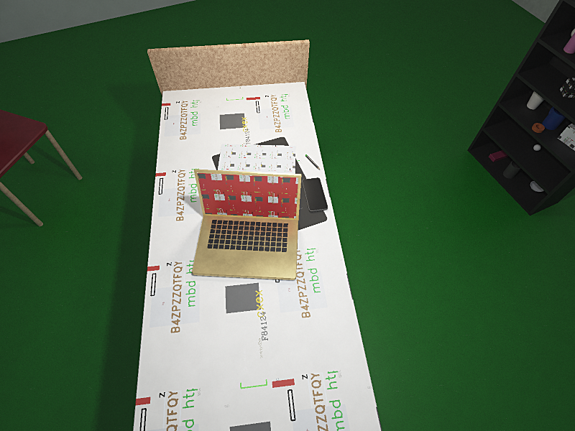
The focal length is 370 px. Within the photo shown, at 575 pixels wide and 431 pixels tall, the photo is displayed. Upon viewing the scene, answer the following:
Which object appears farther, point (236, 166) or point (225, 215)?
point (236, 166)

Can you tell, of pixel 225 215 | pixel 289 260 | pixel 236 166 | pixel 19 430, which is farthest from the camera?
pixel 19 430

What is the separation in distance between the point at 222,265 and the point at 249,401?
16.04 inches

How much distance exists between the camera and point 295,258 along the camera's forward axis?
1.225 m

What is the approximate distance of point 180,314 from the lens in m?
1.134

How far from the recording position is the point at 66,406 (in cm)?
173.9

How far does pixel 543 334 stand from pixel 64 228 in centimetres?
274.8

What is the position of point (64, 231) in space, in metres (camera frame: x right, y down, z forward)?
(-1.335, 0.097, 2.239)

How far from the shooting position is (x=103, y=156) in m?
2.561

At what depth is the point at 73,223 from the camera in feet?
7.446

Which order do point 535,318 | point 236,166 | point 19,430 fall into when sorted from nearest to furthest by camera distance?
point 236,166 → point 19,430 → point 535,318

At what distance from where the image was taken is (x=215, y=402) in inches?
39.61

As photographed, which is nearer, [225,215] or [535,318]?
[225,215]

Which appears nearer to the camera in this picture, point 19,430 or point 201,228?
point 201,228

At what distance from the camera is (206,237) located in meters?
1.262

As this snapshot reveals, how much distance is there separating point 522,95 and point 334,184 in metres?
1.265

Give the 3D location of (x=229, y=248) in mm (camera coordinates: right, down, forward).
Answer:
(-192, 111, 1240)

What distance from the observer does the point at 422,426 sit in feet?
5.636

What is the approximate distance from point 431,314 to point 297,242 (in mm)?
1135

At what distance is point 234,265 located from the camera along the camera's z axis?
1.208m

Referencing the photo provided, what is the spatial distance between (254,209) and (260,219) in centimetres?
4.9

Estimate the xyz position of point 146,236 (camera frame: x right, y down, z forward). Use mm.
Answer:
(-837, 126, 2229)

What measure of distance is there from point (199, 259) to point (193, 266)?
2.8 cm
